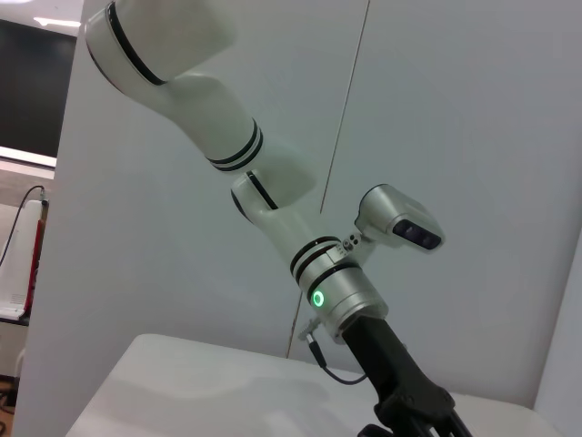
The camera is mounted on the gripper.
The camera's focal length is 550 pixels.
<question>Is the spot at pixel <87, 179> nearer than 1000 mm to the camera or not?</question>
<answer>yes</answer>
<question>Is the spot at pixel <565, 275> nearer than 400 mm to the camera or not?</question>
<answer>no</answer>
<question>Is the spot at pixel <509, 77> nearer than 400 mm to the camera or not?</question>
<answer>no</answer>
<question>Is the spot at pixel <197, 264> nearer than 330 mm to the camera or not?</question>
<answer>no</answer>
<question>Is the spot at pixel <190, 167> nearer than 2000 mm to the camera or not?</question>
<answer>yes</answer>
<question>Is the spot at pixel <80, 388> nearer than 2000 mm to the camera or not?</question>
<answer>yes</answer>
